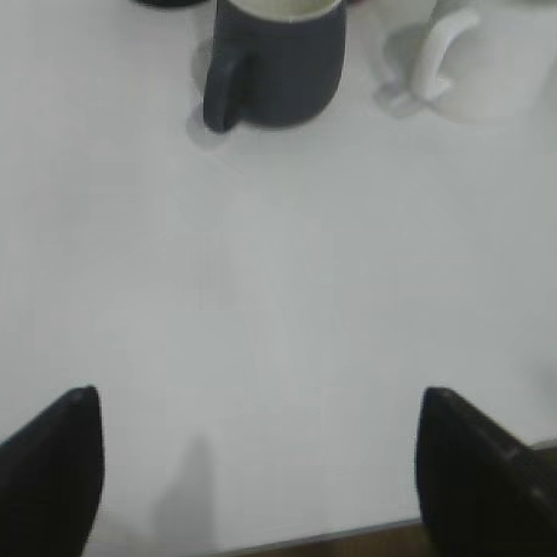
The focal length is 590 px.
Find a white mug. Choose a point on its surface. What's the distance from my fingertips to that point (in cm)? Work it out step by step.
Where the fingertips would meet: pixel (254, 427), depth ~ 12.0 cm
White mug: pixel (489, 51), depth ~ 37.4 cm
Forward = object depth - fingertip depth = 37.4 - 12.0 = 25.4 cm
Right of the fingertips ~ 15.1 cm
Down from the fingertips ~ -16.8 cm
Straight-line distance = sqrt(forward**2 + right**2 + down**2) = sqrt(25.4**2 + 15.1**2 + (-16.8)**2) = 34.0 cm
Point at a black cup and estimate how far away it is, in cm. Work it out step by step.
Pixel: (280, 49)
Edges: (211, 65), (342, 65)
Span in the image = 342 - 211 = 131 px
Physical span ~ 8.0 cm
Depth = focal length * physical span / span in the image = 590 * 8.0 / 131 = 36.0 cm
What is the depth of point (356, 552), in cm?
25.7
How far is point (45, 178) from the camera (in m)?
0.378
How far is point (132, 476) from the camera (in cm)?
27.4
